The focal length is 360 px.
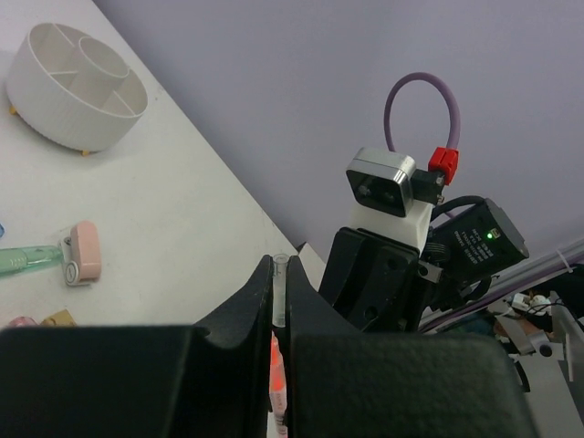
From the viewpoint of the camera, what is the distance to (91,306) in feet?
1.26

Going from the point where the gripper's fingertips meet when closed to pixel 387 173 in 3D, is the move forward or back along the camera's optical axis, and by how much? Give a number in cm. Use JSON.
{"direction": "forward", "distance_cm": 7.6}

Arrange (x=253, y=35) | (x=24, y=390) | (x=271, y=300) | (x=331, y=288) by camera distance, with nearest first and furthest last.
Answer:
1. (x=24, y=390)
2. (x=271, y=300)
3. (x=331, y=288)
4. (x=253, y=35)

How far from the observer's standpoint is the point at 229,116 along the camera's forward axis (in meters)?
0.77

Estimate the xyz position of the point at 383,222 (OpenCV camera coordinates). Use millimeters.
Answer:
(62, 0, 255)

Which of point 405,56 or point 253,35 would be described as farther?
point 253,35

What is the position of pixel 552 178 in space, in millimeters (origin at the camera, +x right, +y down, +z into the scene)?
(468, -80, 646)

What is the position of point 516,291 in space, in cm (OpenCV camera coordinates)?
(44.3, 14.1, 71.4)

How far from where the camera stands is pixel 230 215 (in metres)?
0.68

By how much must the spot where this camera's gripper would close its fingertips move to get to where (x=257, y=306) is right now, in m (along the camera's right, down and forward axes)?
(-0.002, -0.003, -0.056)

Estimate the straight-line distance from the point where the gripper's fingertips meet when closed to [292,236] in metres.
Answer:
0.69

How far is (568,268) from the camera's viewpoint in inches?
25.84

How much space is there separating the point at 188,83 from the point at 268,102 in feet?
0.61

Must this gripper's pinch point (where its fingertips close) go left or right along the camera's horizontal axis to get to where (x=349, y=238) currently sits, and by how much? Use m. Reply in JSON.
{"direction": "right", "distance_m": 0.044}

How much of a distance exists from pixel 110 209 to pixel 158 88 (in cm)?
35.8

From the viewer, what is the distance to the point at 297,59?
0.69 metres

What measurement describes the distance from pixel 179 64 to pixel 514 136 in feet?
2.23

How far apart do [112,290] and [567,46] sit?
29.95 inches

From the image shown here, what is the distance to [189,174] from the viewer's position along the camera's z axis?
64.6 cm

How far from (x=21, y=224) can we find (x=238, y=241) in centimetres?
33.6

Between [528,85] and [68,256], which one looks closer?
[68,256]

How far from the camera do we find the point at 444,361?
3.3cm

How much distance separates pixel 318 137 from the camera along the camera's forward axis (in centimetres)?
73.8

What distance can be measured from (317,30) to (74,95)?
449 mm

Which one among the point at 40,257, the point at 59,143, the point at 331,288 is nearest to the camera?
the point at 331,288

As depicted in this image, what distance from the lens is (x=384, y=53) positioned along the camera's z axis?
64.7cm

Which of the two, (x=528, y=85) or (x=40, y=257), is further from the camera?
(x=528, y=85)
